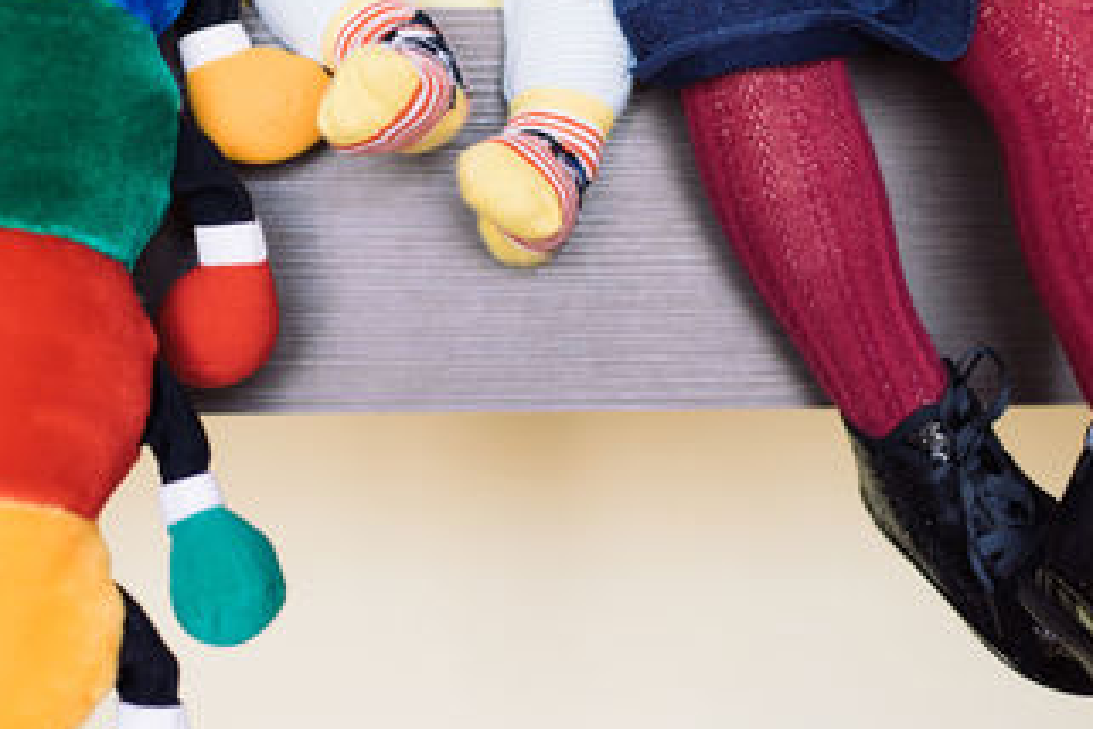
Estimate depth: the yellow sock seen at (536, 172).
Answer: About 88.2 centimeters from the camera.
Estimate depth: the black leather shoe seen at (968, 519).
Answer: About 91.7 centimeters from the camera.
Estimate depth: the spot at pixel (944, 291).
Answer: About 102.8 centimeters from the camera.
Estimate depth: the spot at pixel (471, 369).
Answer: About 102.6 centimeters from the camera.
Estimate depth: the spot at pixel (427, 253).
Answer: About 101.1 centimeters from the camera.
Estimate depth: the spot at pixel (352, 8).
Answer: About 90.3 centimeters from the camera.
